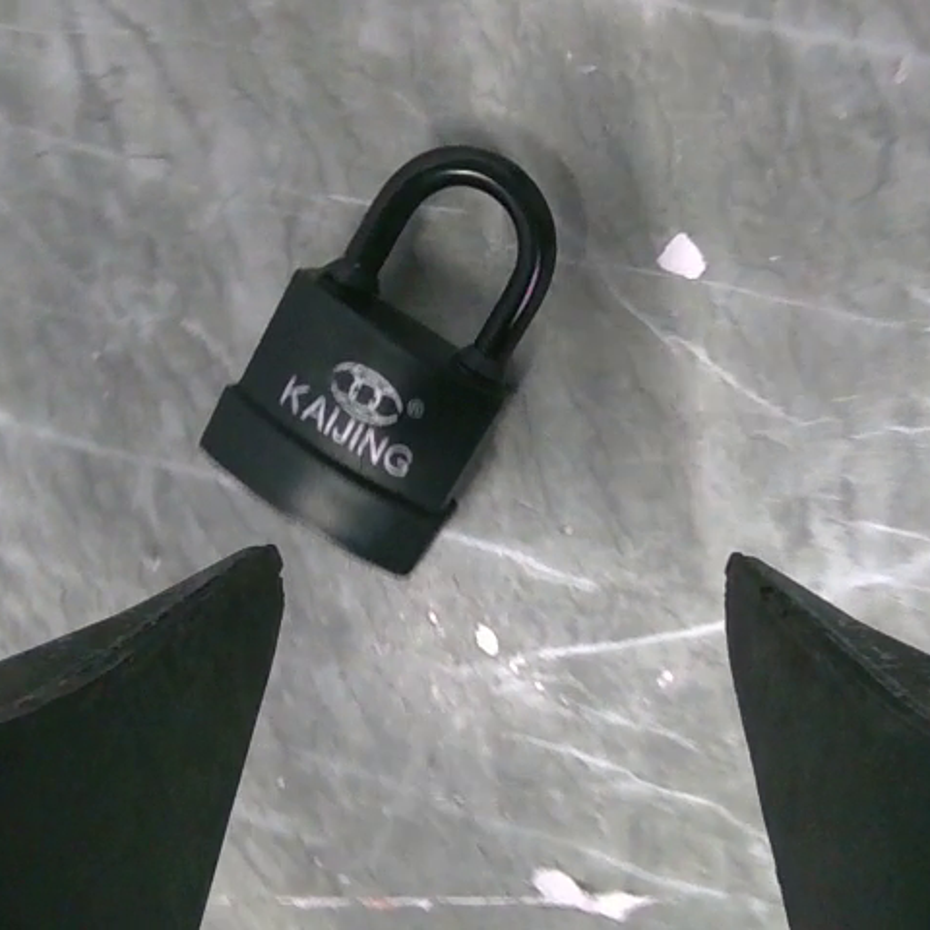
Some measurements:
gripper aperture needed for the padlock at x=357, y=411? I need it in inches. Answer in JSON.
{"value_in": 2.0}
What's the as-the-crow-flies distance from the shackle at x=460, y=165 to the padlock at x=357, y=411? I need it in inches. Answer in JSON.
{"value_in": 2.2}
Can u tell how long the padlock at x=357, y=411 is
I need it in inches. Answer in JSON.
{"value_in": 3.4}
